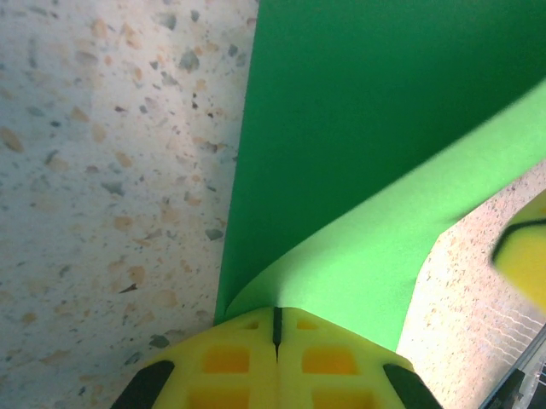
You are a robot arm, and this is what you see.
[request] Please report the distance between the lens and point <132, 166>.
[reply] 5.8 cm
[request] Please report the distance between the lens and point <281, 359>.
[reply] 6.3 cm
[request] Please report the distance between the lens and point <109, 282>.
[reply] 6.2 cm
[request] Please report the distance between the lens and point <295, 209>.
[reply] 8.3 cm
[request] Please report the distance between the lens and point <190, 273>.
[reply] 7.3 cm
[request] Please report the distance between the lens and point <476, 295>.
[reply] 21.4 cm
